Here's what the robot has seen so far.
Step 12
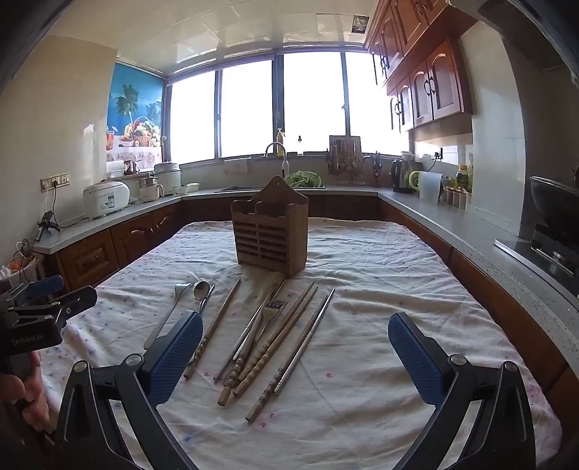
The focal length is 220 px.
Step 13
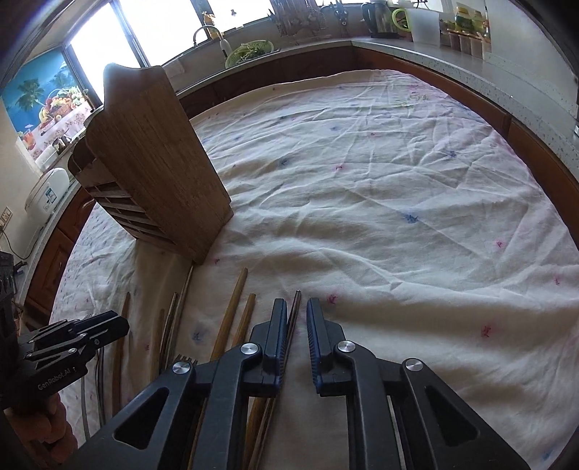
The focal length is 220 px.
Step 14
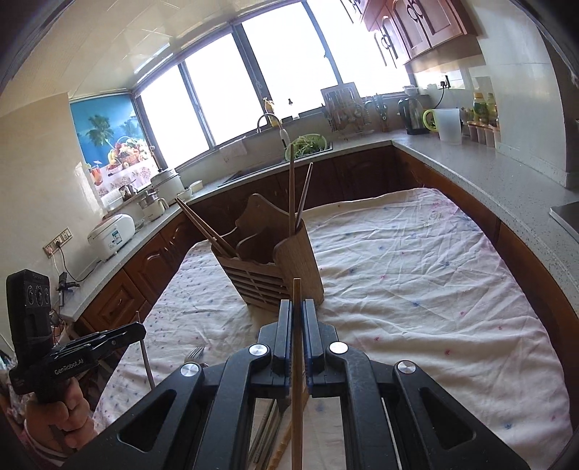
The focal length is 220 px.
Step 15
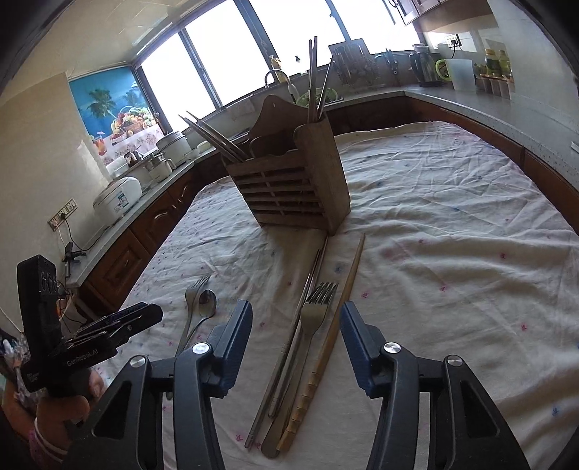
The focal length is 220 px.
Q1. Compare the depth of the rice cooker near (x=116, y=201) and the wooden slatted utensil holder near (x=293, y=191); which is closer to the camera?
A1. When the rice cooker near (x=116, y=201) and the wooden slatted utensil holder near (x=293, y=191) are compared by distance to the camera, the closer is the wooden slatted utensil holder.

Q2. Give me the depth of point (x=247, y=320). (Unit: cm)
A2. Point (x=247, y=320) sits 10.7 centimeters from the camera.

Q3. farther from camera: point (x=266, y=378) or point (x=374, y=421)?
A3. Given point (x=266, y=378) and point (x=374, y=421), the farther one from the lens is point (x=266, y=378).

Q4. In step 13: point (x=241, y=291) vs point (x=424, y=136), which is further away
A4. Given point (x=241, y=291) and point (x=424, y=136), the farther one from the lens is point (x=424, y=136).

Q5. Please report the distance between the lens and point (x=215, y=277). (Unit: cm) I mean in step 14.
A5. Measured from the camera, point (x=215, y=277) is 52.9 centimeters away.

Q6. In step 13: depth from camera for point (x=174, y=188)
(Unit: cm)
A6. The camera sees point (x=174, y=188) at a depth of 13.5 centimeters.

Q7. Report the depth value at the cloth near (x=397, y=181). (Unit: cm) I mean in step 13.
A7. The cloth near (x=397, y=181) has a depth from the camera of 16.1 centimeters.

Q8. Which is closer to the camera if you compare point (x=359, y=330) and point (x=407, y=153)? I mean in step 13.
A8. From the camera's viewpoint, the closer of point (x=359, y=330) and point (x=407, y=153) is point (x=359, y=330).

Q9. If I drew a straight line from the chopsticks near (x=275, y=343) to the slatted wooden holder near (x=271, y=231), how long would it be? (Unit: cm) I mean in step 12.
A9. The chopsticks near (x=275, y=343) and the slatted wooden holder near (x=271, y=231) sit about 21.6 centimeters from each other.

